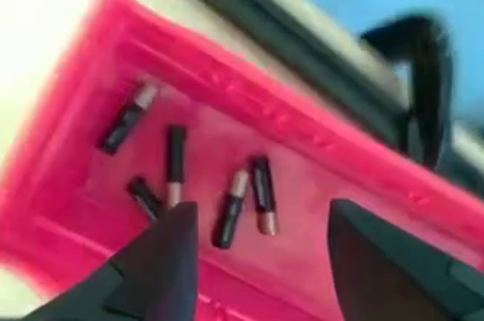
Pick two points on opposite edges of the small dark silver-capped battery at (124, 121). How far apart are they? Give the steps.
Actual size ≈ 4.3 cm
Endpoints: (104, 150), (151, 84)
Size in pixels = √((151 − 104)² + (150 − 84)²) = 81 px
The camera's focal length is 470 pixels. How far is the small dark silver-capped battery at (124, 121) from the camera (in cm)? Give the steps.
Distance from the camera = focal length × actual size / size in pixels = 470 × 4.3 / 81 = 25.0 cm
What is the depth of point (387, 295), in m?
0.076
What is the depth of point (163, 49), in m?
0.187
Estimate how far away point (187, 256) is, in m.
0.084
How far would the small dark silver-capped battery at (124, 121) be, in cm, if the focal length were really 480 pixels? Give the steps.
Distance from the camera = focal length × actual size / size in pixels = 480 × 4.3 / 81 = 25.5 cm
